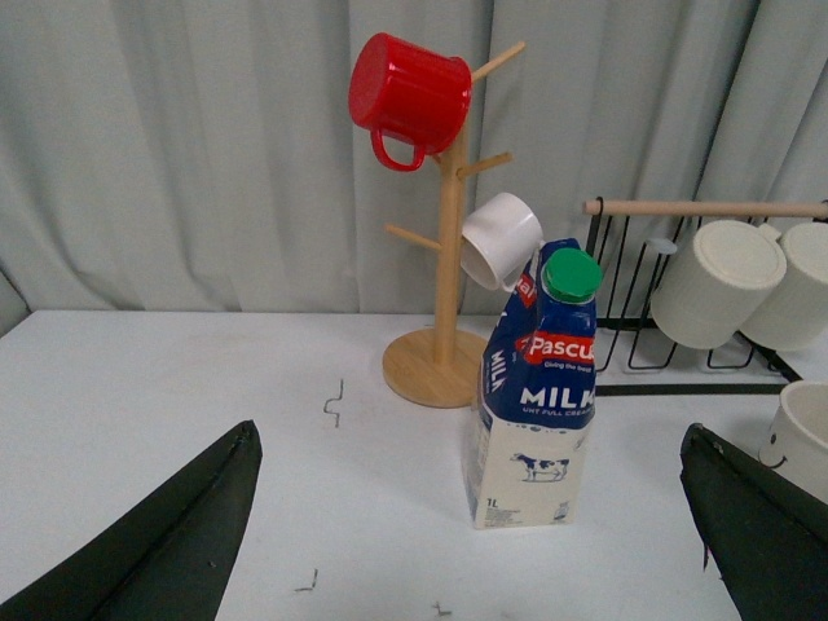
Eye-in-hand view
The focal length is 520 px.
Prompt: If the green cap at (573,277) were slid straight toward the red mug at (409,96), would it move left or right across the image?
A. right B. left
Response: B

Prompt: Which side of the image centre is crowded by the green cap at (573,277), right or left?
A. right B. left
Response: A

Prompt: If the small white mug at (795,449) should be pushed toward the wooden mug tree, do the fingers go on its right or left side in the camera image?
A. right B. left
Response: A

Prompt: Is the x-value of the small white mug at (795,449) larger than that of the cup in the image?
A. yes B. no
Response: A

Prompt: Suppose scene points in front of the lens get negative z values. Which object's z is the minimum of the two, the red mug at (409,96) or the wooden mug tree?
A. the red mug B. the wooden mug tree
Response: B

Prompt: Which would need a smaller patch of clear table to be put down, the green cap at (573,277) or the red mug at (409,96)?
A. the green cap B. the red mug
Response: A

